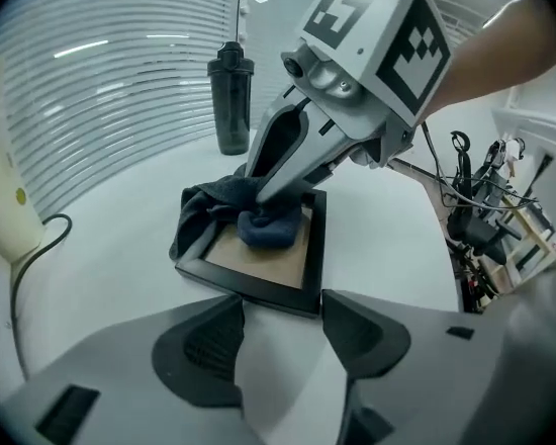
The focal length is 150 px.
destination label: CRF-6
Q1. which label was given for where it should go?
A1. it should go to CRF-6.

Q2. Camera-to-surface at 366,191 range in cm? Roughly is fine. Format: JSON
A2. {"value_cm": 24}

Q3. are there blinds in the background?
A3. yes, there are

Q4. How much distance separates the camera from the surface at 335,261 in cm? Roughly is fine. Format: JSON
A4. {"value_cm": 14}

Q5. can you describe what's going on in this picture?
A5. a gripper held by someone's arm is pressing a dark blue cloth onto a black-framed item lying on a white table. another gripper's jaws show along the bottom edge, and a dark bottle stands near some window blinds. there's a cluttered area with equipment off to the right.

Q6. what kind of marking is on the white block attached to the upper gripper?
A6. black and white square marker patterns

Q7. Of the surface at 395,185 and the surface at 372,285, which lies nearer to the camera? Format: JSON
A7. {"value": "surface at 372,285"}

